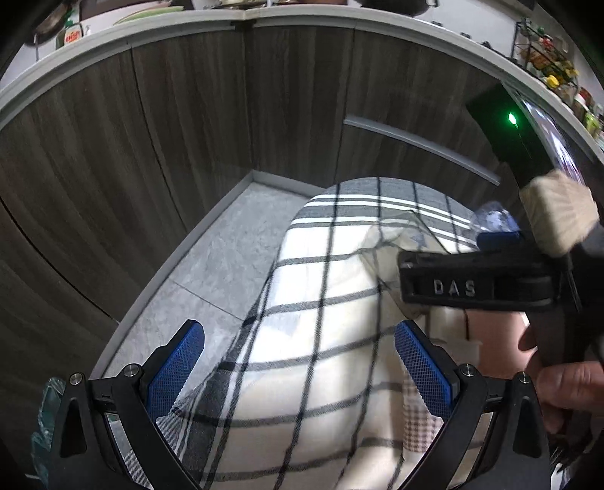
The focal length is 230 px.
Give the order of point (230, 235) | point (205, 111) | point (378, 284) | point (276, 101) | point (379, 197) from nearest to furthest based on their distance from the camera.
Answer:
point (378, 284) < point (379, 197) < point (205, 111) < point (276, 101) < point (230, 235)

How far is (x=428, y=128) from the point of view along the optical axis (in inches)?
21.98

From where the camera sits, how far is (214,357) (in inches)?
24.26

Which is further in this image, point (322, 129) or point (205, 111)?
point (322, 129)

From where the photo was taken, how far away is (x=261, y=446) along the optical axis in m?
0.130

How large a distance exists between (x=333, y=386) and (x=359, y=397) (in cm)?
2.3

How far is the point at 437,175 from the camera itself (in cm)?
65.7

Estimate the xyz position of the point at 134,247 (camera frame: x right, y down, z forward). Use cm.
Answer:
(-46.9, -2.4, 53.9)

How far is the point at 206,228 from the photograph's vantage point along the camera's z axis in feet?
2.877

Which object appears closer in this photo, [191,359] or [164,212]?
[191,359]

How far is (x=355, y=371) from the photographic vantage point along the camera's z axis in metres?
0.174

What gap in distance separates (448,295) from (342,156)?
0.783 metres

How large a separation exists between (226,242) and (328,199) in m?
0.644

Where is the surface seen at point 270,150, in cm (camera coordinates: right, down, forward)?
(-12.1, -43.7, 88.7)

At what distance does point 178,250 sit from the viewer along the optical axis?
2.462 feet

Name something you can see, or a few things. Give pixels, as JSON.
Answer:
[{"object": "glass", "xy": [392, 233]}]

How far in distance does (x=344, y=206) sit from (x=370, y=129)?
0.525m

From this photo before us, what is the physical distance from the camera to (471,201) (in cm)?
64.9
